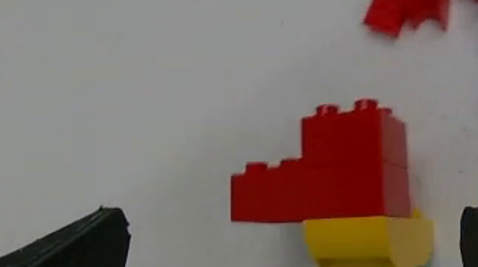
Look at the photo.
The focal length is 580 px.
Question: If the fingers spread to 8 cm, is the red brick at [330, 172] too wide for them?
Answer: No.

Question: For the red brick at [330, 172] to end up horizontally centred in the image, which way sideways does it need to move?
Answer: Left.

